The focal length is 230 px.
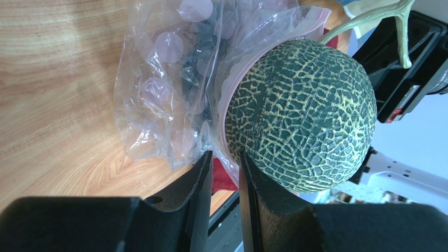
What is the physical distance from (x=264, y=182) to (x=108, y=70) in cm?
14.0

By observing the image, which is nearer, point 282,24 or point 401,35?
point 282,24

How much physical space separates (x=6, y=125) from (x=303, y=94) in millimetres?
175

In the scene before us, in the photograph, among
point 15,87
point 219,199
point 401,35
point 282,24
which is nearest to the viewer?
point 15,87

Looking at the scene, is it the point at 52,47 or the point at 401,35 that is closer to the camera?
the point at 52,47

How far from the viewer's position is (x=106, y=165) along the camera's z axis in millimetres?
188

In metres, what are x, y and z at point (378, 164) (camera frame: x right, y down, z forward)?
(0.307, 0.073, 0.458)

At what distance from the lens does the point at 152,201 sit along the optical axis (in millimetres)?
70

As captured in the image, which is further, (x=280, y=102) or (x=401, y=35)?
(x=401, y=35)

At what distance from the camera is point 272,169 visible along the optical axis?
140mm

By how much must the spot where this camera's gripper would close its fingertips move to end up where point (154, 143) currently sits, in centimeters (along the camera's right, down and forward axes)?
(-6.8, -0.4, 6.9)

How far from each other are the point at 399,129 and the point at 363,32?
1.163 feet

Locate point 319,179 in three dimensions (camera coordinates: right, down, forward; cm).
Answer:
(5.7, 3.2, 14.0)

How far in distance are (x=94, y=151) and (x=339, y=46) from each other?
22.91 inches

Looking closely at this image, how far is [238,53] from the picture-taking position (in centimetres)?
17.2

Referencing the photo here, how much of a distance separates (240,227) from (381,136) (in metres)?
0.580

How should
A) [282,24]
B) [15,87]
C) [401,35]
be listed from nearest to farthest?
1. [15,87]
2. [282,24]
3. [401,35]

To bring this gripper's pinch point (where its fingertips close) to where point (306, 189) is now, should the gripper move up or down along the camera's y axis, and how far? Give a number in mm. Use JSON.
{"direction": "down", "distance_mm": 21}

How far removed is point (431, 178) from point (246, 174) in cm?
49.3

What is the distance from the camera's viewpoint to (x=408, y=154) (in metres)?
0.693

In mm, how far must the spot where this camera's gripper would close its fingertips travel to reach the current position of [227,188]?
141

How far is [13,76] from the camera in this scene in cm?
12.7

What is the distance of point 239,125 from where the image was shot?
0.145m

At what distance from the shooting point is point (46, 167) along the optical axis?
0.507 feet

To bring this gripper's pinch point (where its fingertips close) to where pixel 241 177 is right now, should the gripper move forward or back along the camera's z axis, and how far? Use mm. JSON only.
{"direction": "back", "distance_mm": 36}

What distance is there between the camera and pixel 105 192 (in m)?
0.196

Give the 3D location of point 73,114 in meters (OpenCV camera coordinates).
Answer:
(-0.107, -0.010, 0.157)
